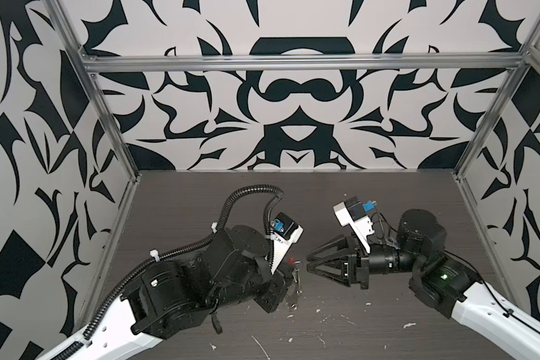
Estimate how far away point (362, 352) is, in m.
0.846
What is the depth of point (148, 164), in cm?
125.0
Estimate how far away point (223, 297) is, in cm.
45.6
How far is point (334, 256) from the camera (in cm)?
58.3
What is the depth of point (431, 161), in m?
1.239
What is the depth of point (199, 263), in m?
0.444
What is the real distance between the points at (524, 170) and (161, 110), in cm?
107.8
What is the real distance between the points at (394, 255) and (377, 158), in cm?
71.7
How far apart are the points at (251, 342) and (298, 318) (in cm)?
13.1
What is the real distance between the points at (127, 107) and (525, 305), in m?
1.295
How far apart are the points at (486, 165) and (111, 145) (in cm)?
123.6
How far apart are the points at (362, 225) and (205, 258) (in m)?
0.278
